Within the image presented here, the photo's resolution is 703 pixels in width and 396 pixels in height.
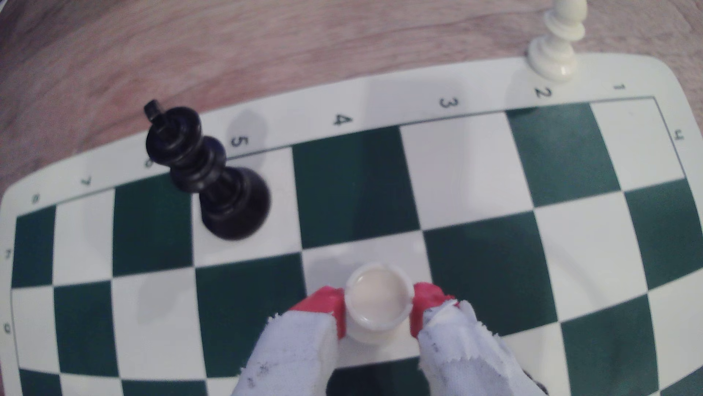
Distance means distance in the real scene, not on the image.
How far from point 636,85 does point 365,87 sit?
0.376ft

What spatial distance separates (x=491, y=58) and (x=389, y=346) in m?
0.11

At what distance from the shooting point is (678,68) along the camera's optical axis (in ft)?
0.51

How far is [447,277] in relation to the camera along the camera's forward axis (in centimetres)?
13.2

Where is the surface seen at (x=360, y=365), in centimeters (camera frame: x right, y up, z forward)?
(-0.3, -4.6, 12.4)

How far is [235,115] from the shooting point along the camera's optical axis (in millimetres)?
157

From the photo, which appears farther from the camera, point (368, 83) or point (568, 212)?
point (368, 83)

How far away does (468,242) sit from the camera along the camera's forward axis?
0.443ft

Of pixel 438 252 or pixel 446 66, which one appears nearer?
pixel 438 252

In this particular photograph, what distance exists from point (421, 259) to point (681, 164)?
0.378ft

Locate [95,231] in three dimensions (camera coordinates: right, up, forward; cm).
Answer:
(-10.6, -0.9, 14.5)

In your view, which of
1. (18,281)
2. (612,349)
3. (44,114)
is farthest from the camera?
(44,114)

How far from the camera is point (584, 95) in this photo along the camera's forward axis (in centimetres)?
15.1

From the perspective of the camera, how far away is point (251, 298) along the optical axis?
0.437 ft

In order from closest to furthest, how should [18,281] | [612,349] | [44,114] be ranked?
1. [612,349]
2. [18,281]
3. [44,114]

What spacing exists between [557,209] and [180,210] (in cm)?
12.7

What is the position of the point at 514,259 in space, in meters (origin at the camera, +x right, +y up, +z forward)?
(0.044, -0.016, 0.132)

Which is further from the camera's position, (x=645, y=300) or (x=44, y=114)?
(x=44, y=114)

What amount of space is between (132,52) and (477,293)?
0.604ft

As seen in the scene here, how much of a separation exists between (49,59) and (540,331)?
0.29 meters

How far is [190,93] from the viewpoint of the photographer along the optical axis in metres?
0.16

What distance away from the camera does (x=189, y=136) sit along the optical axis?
0.317 ft

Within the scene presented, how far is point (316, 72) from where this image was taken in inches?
6.38
